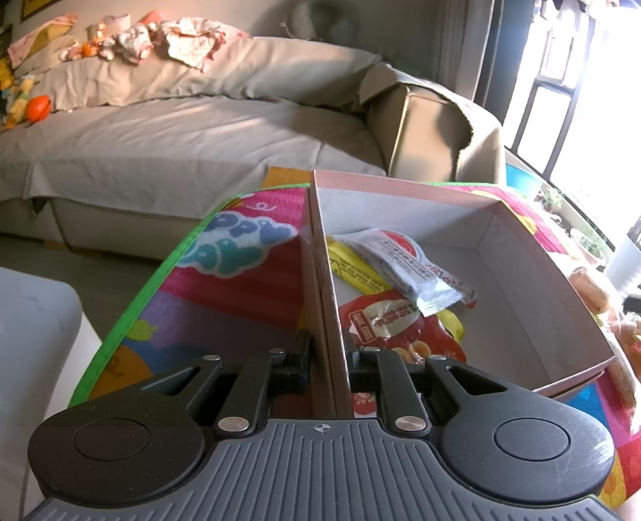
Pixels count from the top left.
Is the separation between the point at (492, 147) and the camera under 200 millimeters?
no
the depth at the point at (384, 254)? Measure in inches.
The point at (384, 254) sits about 8.7 inches away.
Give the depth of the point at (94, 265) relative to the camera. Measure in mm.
Estimated at 770 millimeters.
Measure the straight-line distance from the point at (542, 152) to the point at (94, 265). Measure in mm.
3485 millimeters
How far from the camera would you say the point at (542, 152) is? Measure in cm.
Its depth is about 224.0 centimeters.
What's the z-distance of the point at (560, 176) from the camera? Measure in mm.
It's 2045 millimeters away.
